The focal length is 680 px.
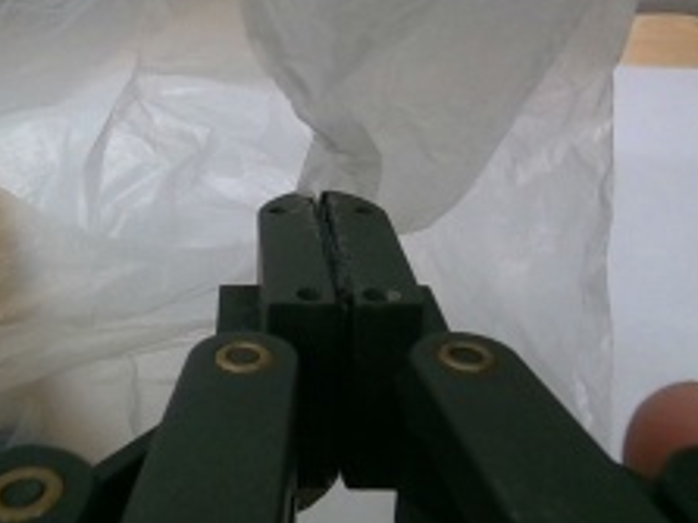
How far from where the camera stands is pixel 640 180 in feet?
0.94

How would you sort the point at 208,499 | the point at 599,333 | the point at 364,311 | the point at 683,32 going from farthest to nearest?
the point at 683,32 → the point at 599,333 → the point at 364,311 → the point at 208,499

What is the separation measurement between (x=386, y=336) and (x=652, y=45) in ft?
1.24

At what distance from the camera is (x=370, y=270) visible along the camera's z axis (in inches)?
3.52

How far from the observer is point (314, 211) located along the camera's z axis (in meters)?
0.12

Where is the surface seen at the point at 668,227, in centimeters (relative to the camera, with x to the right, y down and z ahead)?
(11.7, -1.3, 26.5)

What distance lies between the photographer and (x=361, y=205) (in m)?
0.12

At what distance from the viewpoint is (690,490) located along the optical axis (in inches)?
2.34

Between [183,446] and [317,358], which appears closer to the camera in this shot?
[183,446]

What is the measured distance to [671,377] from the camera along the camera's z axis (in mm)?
218

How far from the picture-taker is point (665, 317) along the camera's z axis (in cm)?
23.4

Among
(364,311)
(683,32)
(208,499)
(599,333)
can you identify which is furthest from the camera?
(683,32)

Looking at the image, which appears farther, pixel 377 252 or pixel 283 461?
pixel 377 252

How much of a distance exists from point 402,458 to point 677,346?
0.570 feet

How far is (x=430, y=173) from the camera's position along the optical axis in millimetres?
163

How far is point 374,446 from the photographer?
0.281ft

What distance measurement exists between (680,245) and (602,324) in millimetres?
54

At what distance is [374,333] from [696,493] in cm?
3.6

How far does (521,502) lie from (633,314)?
0.648 ft

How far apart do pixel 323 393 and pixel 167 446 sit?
0.093ft

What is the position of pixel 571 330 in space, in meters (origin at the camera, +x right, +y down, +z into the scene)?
(0.070, 0.022, 0.226)

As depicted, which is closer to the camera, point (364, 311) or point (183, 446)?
point (183, 446)

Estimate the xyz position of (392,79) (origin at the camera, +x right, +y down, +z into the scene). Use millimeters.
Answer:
(9, -37, 140)
